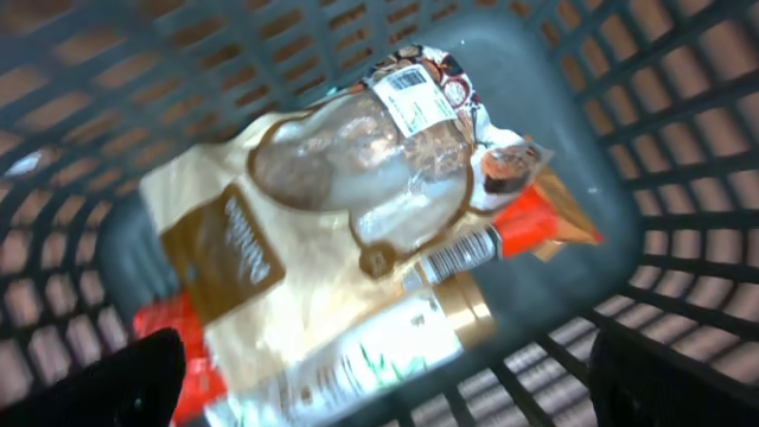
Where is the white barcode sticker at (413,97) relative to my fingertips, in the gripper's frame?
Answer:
right by 0.021 meters; up by 0.031 meters; forward by 0.185 meters
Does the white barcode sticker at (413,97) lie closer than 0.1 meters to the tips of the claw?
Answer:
nope
